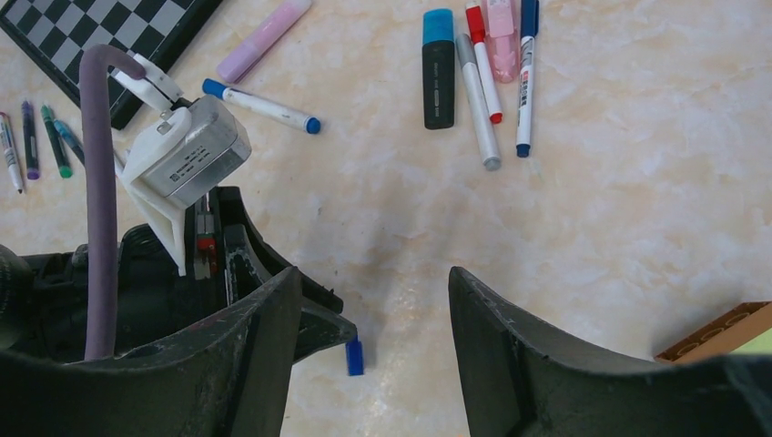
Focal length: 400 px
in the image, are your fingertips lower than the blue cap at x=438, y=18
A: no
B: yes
B
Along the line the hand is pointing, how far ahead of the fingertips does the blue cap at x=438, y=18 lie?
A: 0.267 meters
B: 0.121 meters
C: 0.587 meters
A
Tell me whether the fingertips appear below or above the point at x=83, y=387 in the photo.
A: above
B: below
A
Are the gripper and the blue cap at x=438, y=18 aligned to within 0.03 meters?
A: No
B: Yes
A
